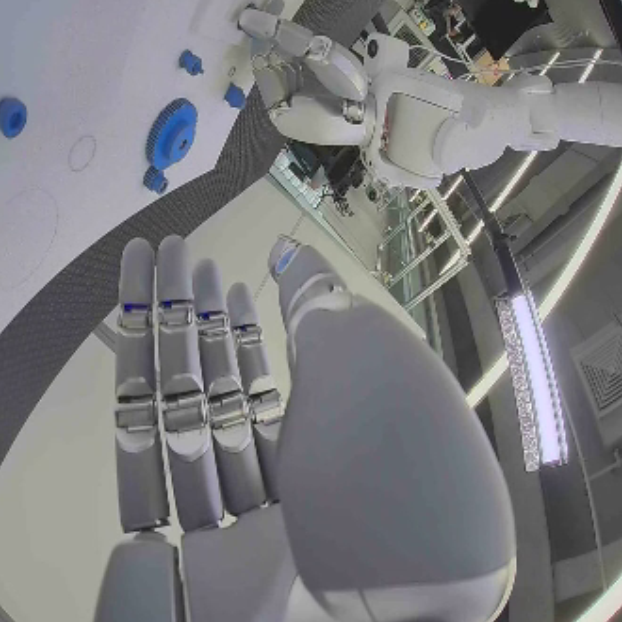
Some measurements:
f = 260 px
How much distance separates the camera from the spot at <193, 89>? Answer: 20.5 cm
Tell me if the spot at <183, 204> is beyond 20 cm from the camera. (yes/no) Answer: yes
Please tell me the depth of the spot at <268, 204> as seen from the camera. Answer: 121.1 cm
